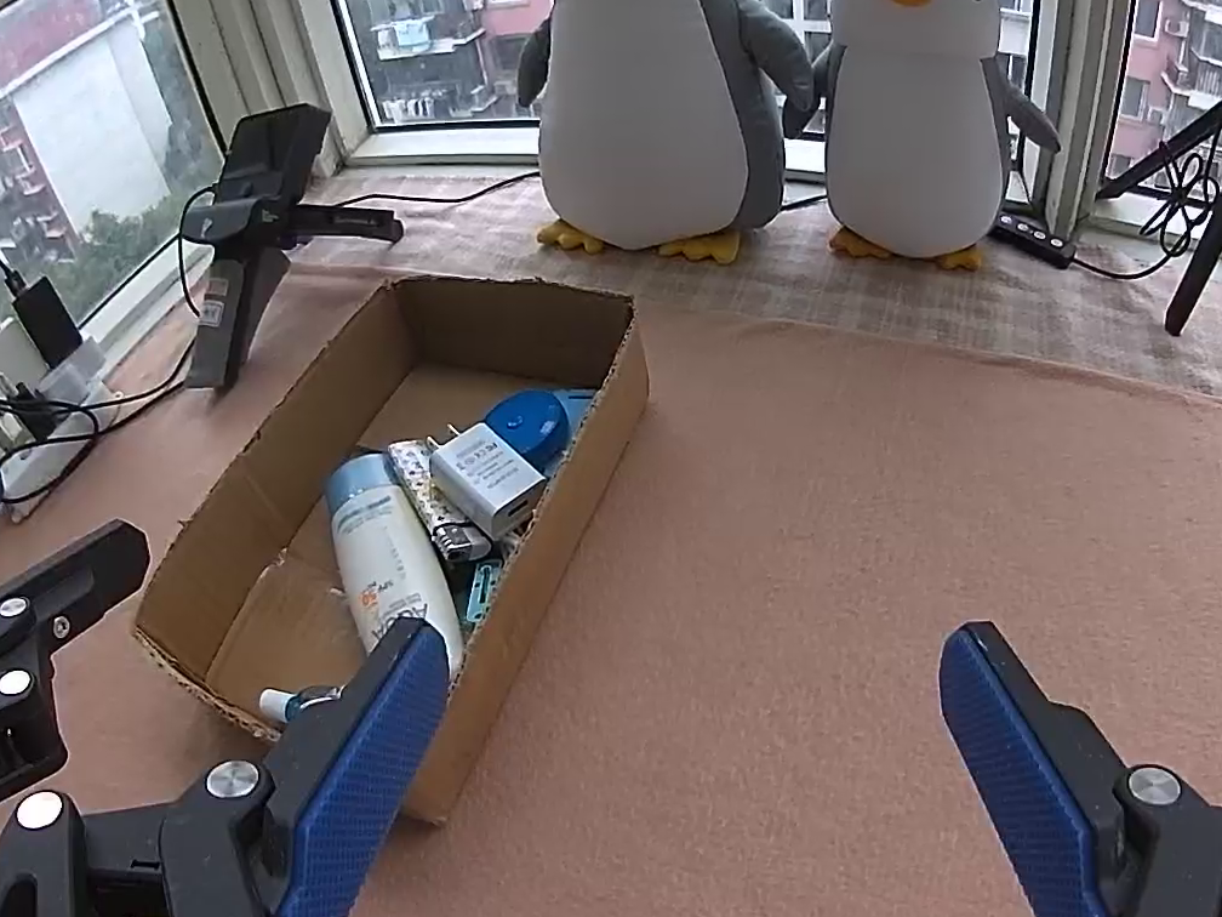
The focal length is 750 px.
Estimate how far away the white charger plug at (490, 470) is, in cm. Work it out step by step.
True size ≈ 3.7 cm
Opposite edges: (457, 507), (511, 448)
Size in pixels = √((511 - 457)² + (507 - 448)²) = 80 px
Distance from the camera = focal length × true size / size in pixels = 750 × 3.7 / 80 = 34.7 cm
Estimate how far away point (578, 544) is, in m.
0.357
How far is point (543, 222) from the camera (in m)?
0.572
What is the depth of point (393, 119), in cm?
70.3
